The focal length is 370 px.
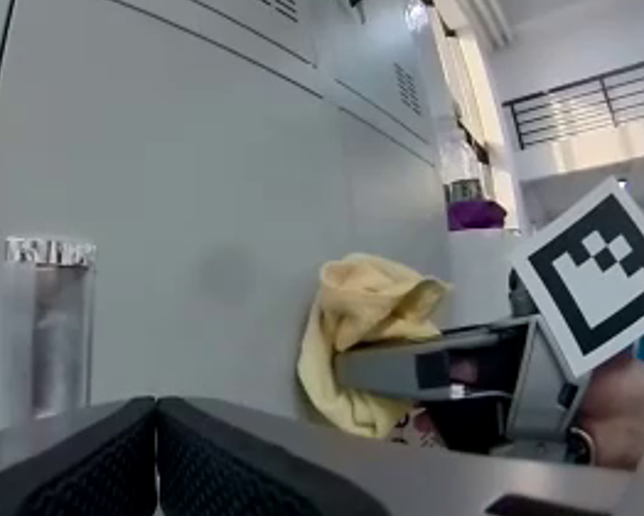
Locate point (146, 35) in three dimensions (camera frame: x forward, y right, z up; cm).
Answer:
(17.8, -9.2, 13.2)

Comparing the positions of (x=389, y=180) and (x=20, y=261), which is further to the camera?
(x=389, y=180)

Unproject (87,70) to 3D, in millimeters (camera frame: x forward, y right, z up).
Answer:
(146, -110, 97)

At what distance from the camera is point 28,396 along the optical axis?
0.12 meters

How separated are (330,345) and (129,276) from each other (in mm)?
141

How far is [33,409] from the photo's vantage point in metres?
0.12

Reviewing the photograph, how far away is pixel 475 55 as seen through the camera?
5.69 meters

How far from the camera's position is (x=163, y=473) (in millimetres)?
96

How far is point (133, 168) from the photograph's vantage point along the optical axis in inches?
6.58

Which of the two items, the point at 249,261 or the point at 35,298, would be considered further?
the point at 249,261

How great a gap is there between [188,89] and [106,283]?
0.422 feet

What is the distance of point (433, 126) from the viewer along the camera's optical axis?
24.05 inches

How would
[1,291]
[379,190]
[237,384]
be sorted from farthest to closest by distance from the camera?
[379,190] > [237,384] > [1,291]

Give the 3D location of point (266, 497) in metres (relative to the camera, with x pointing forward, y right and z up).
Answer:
(0.072, -0.008, -0.049)

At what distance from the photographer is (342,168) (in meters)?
0.34

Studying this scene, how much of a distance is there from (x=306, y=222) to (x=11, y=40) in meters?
0.23

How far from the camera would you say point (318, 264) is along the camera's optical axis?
0.30 m

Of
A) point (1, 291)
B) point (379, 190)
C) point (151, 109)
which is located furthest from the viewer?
point (379, 190)

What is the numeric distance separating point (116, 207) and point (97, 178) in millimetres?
18

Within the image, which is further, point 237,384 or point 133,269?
point 237,384

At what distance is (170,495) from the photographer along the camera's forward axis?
94 millimetres

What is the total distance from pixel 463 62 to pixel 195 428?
6.70 metres

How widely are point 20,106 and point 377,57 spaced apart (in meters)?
0.44
